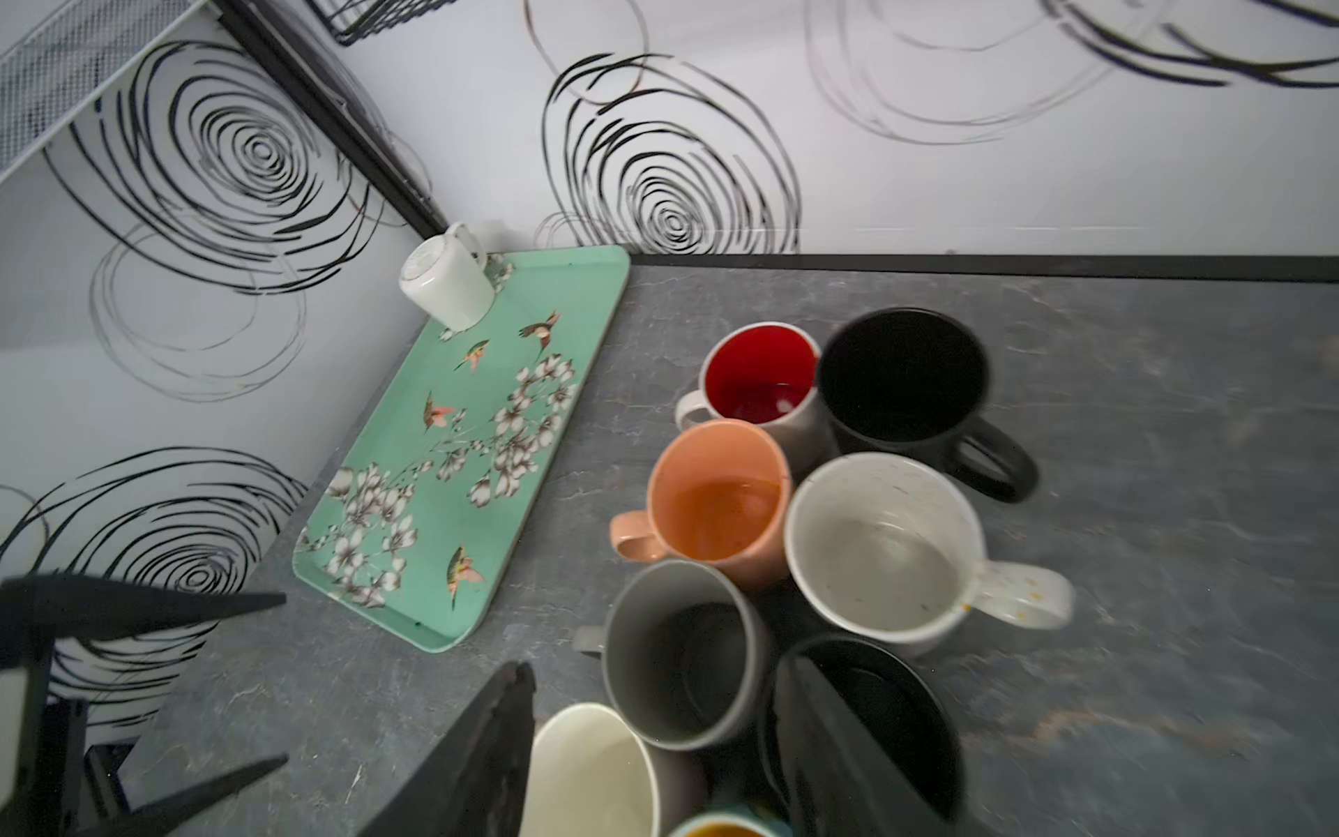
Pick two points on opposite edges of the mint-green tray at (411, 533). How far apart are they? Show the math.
Real size ≈ 44.9 cm
Edge pixels: (369, 618), (566, 249)
Apparent size = √((566 − 369)² + (618 − 249)²) = 418 px
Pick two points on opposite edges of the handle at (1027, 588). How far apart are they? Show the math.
Real size ≈ 2.7 cm
Edge pixels: (1017, 626), (1034, 565)
Apparent size = √((1034 − 1017)² + (626 − 565)²) = 63 px
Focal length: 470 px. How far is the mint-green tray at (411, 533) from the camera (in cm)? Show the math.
Distance from the camera = focal length × real size ÷ apparent size = 470 × 44.9 ÷ 418 = 50.5 cm
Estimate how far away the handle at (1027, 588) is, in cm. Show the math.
Distance from the camera = focal length × real size ÷ apparent size = 470 × 2.7 ÷ 63 = 20.1 cm
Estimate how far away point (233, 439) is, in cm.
59.9
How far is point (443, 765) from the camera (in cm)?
6.6
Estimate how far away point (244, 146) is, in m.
0.565
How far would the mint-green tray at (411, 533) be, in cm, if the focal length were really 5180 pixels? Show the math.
Distance from the camera = focal length × real size ÷ apparent size = 5180 × 44.9 ÷ 418 = 556.4 cm
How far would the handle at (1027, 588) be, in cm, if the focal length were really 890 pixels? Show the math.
Distance from the camera = focal length × real size ÷ apparent size = 890 × 2.7 ÷ 63 = 38.1 cm
